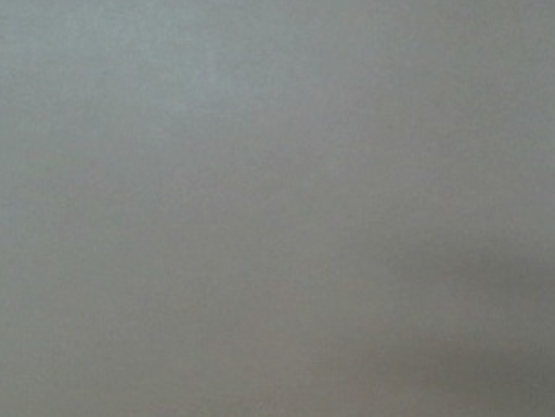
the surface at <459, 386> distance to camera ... 64.6cm
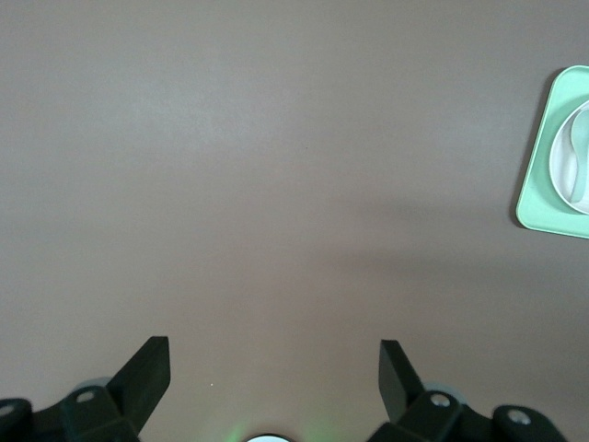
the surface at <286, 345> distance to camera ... 66.7cm
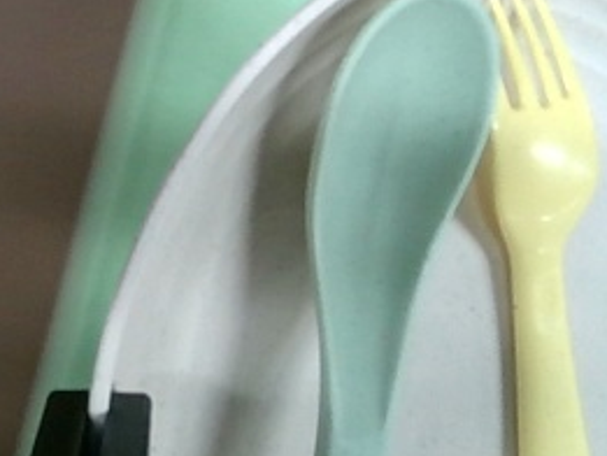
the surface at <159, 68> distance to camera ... 26.3cm
